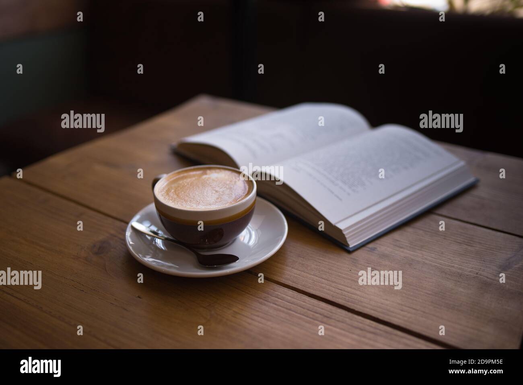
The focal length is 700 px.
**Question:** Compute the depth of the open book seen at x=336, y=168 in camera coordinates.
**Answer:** 73.9 cm

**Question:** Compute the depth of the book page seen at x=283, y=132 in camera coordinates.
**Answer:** 85.0 cm

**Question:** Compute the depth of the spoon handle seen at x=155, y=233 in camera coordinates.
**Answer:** 66.1 cm

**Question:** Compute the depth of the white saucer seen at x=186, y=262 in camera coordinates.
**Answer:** 62.5 cm

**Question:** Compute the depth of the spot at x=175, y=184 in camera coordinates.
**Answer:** 66.3 cm

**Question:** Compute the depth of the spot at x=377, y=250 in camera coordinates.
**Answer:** 66.6 cm

